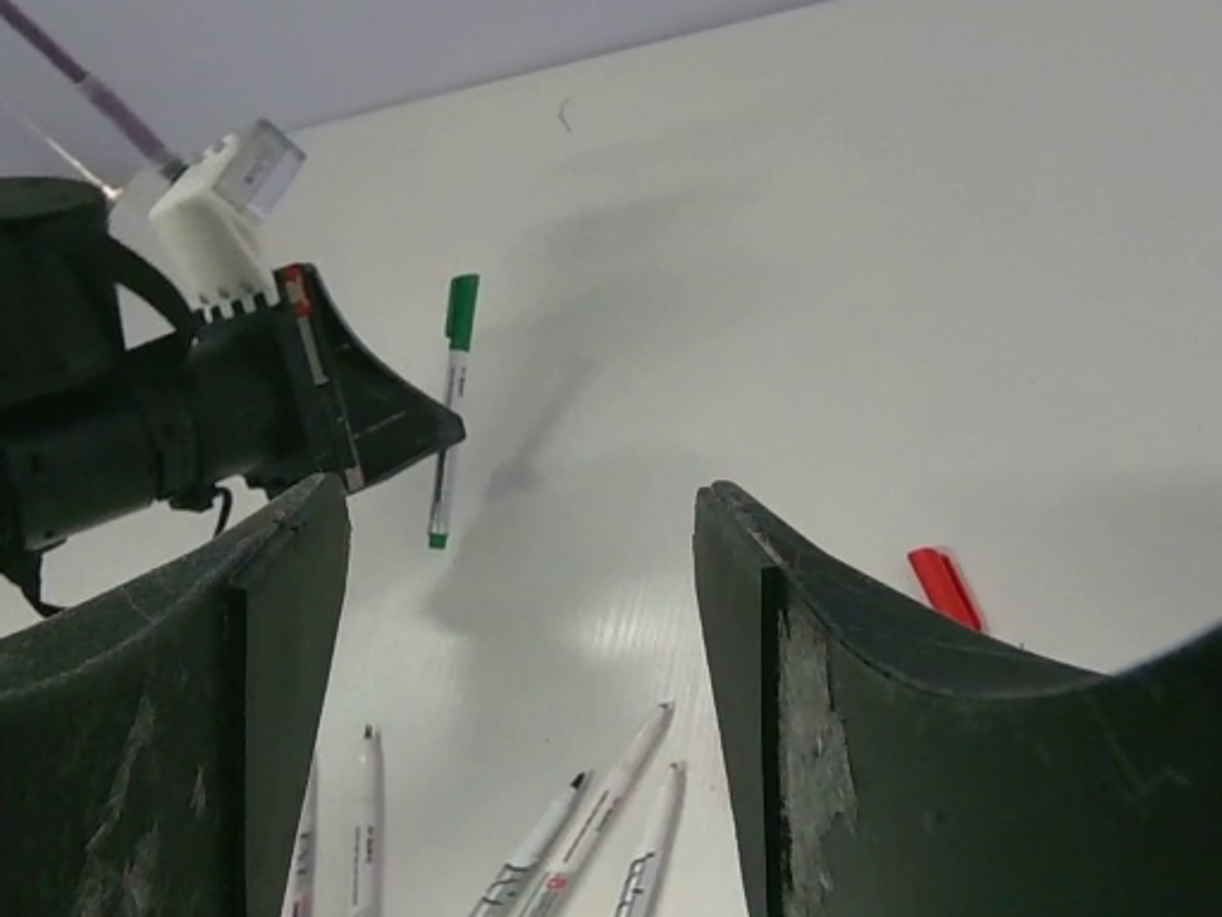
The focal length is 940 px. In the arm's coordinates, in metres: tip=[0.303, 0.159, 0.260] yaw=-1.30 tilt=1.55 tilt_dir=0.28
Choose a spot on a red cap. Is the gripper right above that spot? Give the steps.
Red cap: at (943, 583)
Where the gripper would land: (863, 831)
Gap right in the picture ~ 0.047 m
Gap up in the picture ~ 0.080 m
Picture right, in the arm's axes = (cos(yaw), sin(yaw)) = (cos(-1.30), sin(-1.30)) = (0.267, -0.964)
Picture up, in the arm's axes = (-sin(yaw), cos(yaw)) = (0.964, 0.267)
Move = gap right * picture right + gap up * picture up = 0.047 * (0.267, -0.964) + 0.080 * (0.964, 0.267) = (0.090, -0.024) m
New position = tip + move = (0.303, 0.159) + (0.090, -0.024) = (0.393, 0.135) m
Length of the move = sqrt(0.090**2 + (-0.024)**2) = 0.093 m
Lined up (within 0.02 m)? 0.093 >= 0.02, so no
